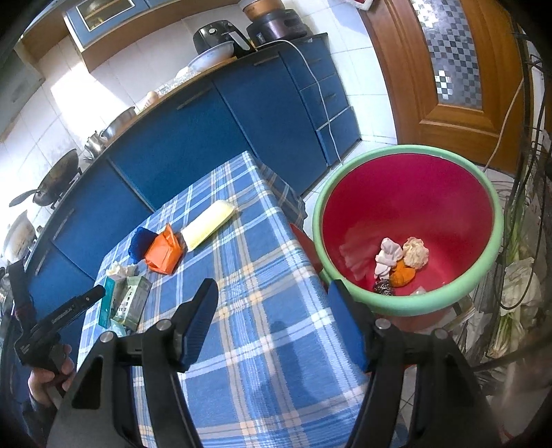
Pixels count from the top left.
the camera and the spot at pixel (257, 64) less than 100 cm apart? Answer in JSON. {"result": true}
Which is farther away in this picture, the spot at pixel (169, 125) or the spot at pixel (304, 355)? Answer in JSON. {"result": "spot at pixel (169, 125)"}
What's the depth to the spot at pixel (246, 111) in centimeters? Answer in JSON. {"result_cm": 76.7}
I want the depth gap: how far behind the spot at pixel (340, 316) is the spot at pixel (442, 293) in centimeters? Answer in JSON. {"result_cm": 3.3}
